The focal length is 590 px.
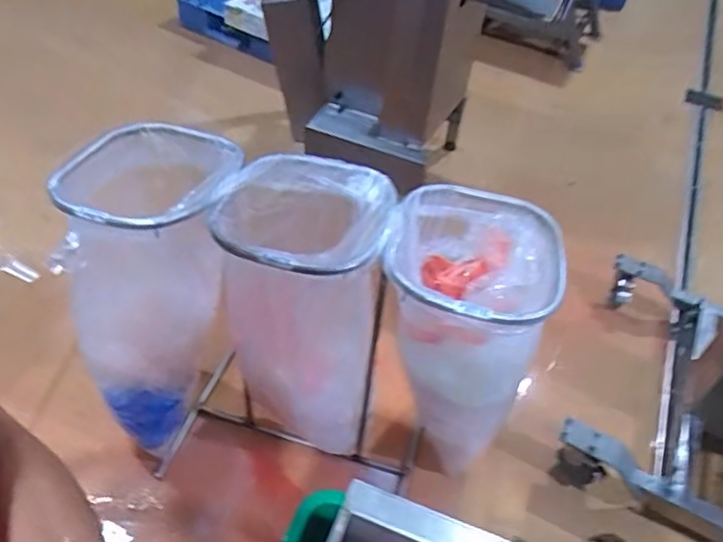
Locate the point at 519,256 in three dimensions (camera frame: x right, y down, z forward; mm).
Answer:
(311, -29, 1157)

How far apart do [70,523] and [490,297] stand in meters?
0.818

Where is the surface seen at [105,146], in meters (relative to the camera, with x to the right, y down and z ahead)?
(-0.566, -0.277, 1.302)

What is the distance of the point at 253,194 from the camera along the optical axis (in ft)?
4.123

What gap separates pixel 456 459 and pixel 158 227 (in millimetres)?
1033

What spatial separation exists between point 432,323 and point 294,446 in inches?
30.92

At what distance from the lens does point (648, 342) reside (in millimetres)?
2003

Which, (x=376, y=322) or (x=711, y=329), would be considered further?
(x=711, y=329)

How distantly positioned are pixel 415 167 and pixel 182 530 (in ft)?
6.209

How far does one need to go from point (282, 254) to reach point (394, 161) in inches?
76.86

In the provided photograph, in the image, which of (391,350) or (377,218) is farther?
(391,350)

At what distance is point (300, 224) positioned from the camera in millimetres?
1272

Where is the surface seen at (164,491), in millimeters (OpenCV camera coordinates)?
(-515, 578, 1542)

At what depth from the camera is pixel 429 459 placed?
65.22 inches

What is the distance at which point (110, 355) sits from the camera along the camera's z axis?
1287 millimetres

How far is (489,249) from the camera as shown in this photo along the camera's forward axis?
3.896ft

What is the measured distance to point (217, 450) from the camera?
5.367 ft

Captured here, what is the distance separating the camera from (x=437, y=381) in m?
1.233

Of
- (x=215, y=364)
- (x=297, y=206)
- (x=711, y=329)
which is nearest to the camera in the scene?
(x=297, y=206)

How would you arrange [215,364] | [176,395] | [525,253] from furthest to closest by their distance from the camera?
[215,364]
[176,395]
[525,253]

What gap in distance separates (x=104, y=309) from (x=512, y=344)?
81.3cm

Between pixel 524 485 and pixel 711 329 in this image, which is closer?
pixel 524 485

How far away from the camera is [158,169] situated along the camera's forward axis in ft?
4.341
